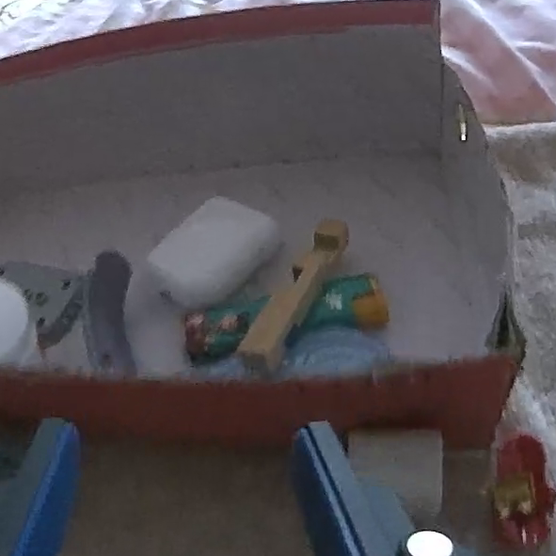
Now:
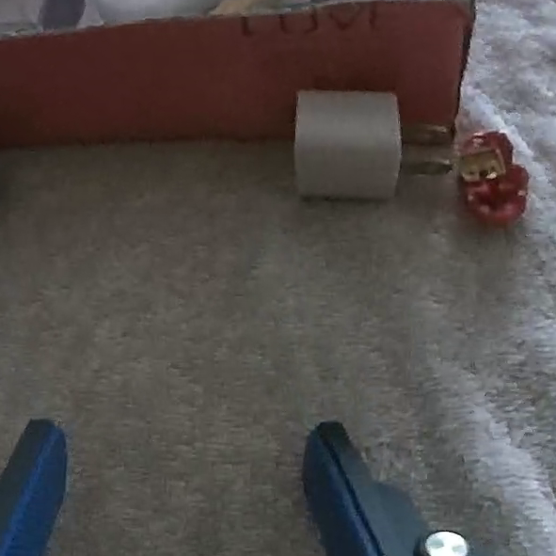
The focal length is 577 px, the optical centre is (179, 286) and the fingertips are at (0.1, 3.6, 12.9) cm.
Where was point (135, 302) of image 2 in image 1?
out of view
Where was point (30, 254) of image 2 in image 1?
out of view
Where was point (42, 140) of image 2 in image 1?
[103, 438]
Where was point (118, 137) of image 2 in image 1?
[176, 443]
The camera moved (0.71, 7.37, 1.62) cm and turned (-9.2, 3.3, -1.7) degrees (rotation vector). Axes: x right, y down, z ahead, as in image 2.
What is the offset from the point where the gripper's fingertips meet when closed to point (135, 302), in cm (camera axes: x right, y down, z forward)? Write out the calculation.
Match in image 1: out of view, so can't triangulate
Estimated depth ≈ 15.5 cm
Right of the camera = (x - centre x) * depth / focal length = (135 - 179) * 15.5 / 577 = -1.2 cm
Down from the camera = (y - centre y) * depth / focal length = (302 - 286) * 15.5 / 577 = 0.4 cm
Offset = (right, down, depth) - fingertips = (-1.2, 0.4, 15.5) - (0.1, 3.6, 12.9) = (-1.3, -3.2, 2.6) cm
If I closed now, would that point be between the fingertips? no
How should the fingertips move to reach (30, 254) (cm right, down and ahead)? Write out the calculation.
Match in image 1: out of view, so can't triangulate
Estimated depth ≈ 17.4 cm
Right of the camera = (x - centre x) * depth / focal length = (30 - 179) * 17.4 / 577 = -4.5 cm
Down from the camera = (y - centre y) * depth / focal length = (254 - 286) * 17.4 / 577 = -1.0 cm
Offset = (right, down, depth) - fingertips = (-4.5, -1.0, 17.4) - (0.1, 3.6, 12.9) = (-4.6, -4.6, 4.5) cm
If I closed now, would that point be between the fingertips? no
